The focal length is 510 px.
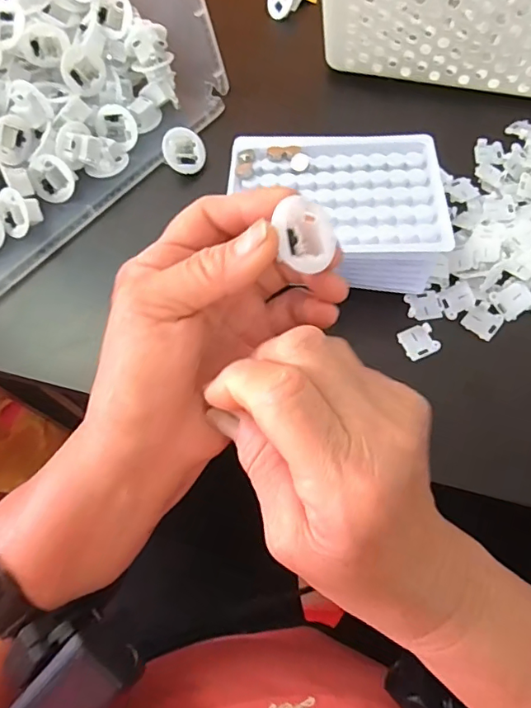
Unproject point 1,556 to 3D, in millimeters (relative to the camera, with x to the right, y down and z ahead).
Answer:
(-119, 91, 234)

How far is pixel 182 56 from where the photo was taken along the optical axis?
402 mm

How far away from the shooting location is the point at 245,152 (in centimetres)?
33.0

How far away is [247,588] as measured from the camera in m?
0.42

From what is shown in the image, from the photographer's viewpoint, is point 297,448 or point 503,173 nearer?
point 297,448

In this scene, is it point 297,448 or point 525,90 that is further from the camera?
point 525,90

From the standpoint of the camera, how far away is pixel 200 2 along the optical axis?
34.9 centimetres

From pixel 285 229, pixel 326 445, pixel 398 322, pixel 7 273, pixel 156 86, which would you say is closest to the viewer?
pixel 326 445

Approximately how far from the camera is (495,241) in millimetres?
327

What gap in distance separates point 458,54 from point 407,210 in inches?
6.51

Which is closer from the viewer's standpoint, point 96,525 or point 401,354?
point 96,525

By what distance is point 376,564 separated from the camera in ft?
0.57

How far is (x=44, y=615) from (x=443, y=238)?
28.0cm

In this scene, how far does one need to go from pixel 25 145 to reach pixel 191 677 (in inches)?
14.40

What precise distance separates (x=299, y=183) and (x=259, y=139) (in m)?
0.05

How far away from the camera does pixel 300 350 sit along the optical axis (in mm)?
189

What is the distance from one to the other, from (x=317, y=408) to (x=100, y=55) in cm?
34.8

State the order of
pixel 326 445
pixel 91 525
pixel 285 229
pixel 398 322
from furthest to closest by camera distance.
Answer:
pixel 398 322 > pixel 91 525 > pixel 285 229 > pixel 326 445

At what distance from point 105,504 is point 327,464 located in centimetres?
11.4

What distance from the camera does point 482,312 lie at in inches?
12.52

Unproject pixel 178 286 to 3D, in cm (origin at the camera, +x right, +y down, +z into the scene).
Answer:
(-3.5, -2.7, 20.5)

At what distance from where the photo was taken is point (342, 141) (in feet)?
1.09

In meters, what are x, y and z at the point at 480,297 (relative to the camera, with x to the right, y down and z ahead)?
(0.137, -0.036, 0.318)
